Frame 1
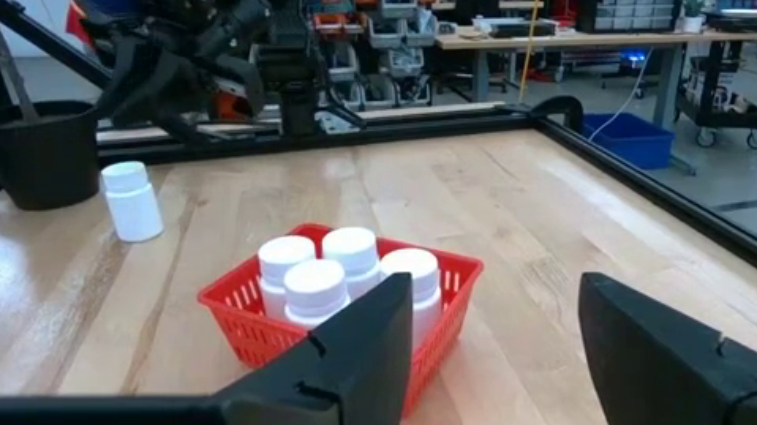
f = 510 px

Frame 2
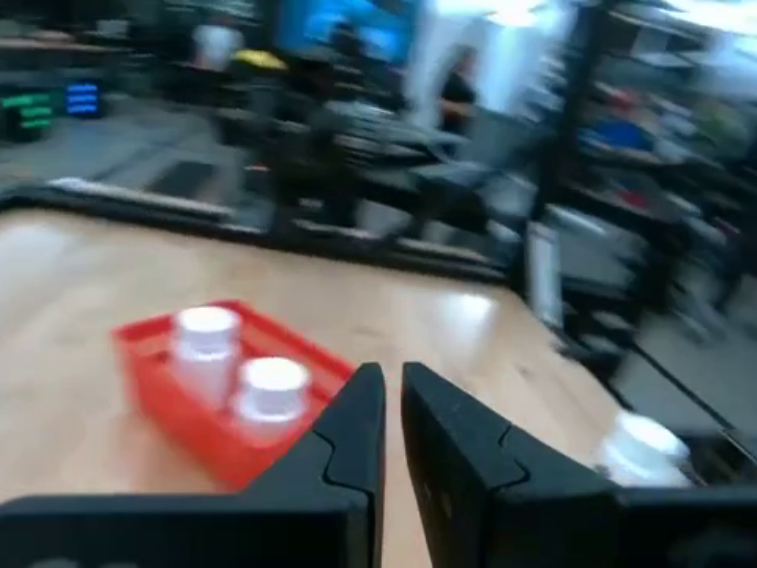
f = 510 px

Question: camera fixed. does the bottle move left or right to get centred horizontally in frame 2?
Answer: right

